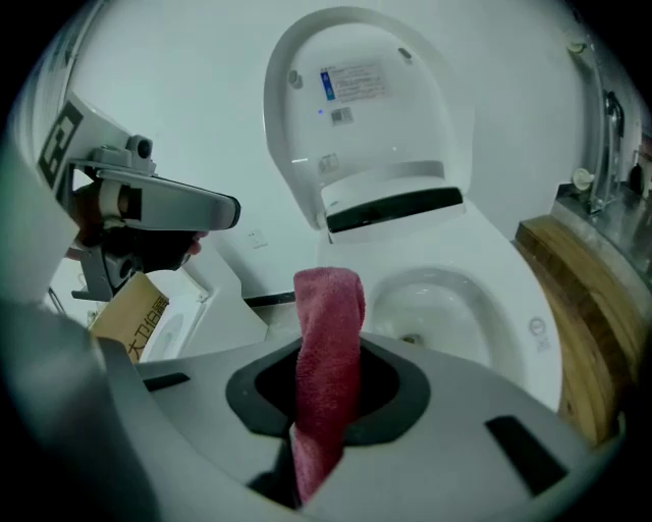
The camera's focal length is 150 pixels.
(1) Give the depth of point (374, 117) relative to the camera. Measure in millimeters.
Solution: Around 268 millimeters.
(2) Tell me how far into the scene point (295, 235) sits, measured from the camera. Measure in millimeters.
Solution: 622 millimeters from the camera.
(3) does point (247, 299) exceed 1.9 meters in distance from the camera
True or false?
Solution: false
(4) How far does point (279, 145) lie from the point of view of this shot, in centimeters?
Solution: I'd estimate 28.3 centimeters.
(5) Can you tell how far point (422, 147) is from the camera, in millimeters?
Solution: Maybe 283 millimeters.
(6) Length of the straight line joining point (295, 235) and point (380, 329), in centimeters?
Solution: It comes to 46.7 centimeters.
